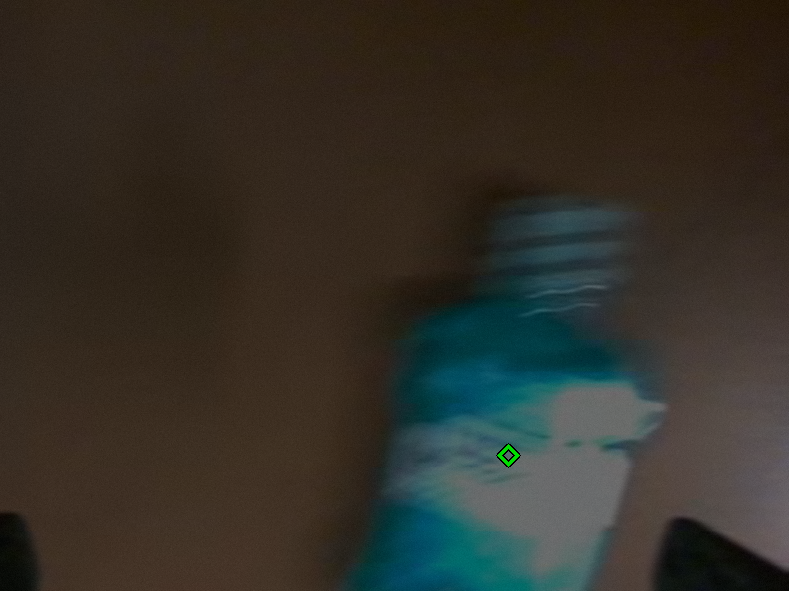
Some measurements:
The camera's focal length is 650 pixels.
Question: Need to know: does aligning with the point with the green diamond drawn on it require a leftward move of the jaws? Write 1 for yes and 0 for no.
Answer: 0

